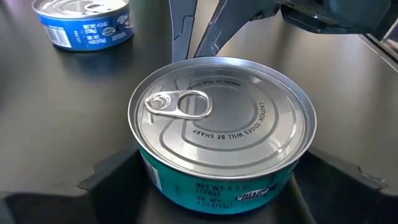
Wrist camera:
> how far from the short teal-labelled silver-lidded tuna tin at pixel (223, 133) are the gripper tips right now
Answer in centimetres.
~3.0 cm
